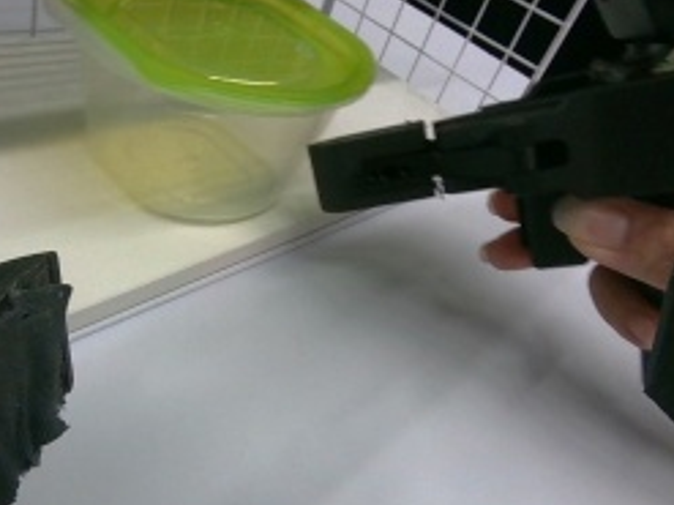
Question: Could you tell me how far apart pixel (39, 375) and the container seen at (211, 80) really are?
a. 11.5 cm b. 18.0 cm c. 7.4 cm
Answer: a. 11.5 cm

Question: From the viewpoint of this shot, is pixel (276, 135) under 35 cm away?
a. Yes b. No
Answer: a. Yes

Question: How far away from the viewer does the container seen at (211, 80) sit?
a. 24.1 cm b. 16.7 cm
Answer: b. 16.7 cm

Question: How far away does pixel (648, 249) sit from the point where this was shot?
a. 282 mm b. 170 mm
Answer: b. 170 mm

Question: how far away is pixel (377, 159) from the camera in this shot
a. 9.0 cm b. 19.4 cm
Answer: b. 19.4 cm

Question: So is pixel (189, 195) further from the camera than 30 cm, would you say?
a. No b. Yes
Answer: a. No

